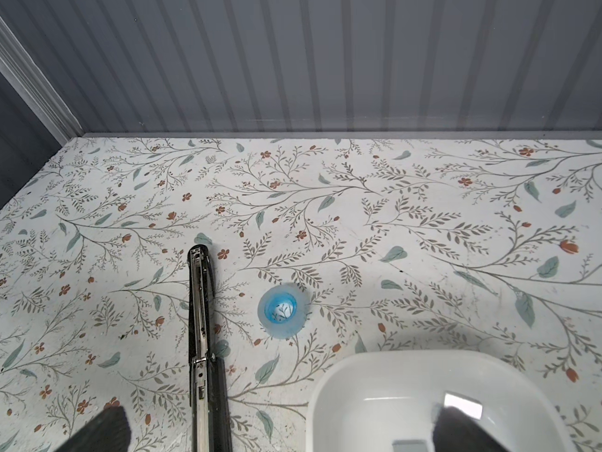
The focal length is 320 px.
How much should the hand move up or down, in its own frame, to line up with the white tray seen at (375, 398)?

Go 15.2 cm down.

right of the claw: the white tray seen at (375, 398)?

Yes.

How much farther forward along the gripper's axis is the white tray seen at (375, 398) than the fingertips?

It's 12.8 cm.

